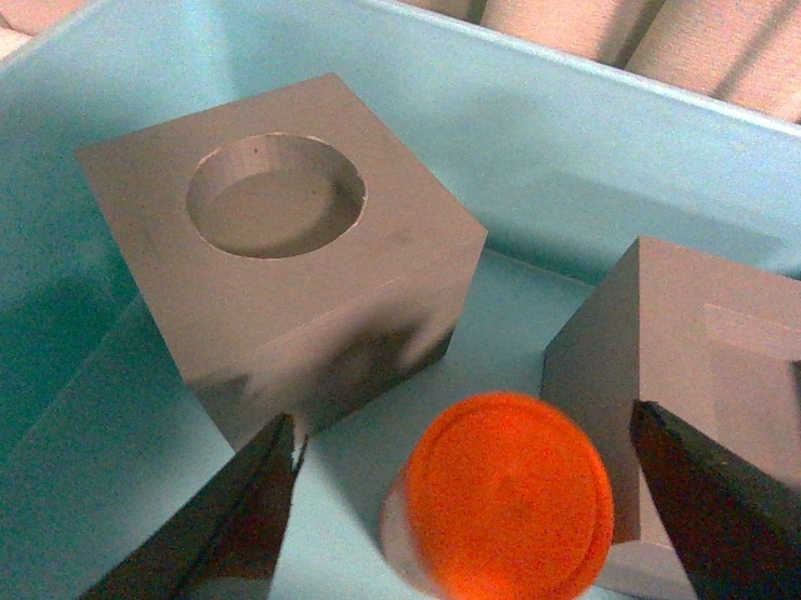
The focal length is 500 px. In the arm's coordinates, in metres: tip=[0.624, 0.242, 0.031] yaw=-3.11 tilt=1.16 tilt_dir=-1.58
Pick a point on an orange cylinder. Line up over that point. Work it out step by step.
Orange cylinder: pixel (511, 493)
Where the gripper would land: (428, 444)
Offset right in the image ~ 0.018 m
Offset up in the image ~ -0.011 m
Image right, in the arm's axes = (cos(yaw), sin(yaw)) = (cos(-3.11), sin(-3.11)) = (-1.000, -0.032)
Image up, in the arm's axes = (-sin(yaw), cos(yaw)) = (0.032, -1.000)
Move = offset right * image right + offset up * image up = 0.018 * (-1.000, -0.032) + (-0.011) * (0.032, -1.000) = (-0.018, 0.010) m
Goal = tip + move = (0.624, 0.242) + (-0.018, 0.010) = (0.606, 0.252) m
Distance to move = sqrt((-0.018)**2 + 0.010**2) = 0.021 m
Lined up before the move (within 0.02 m)? 0.021 >= 0.02, so no
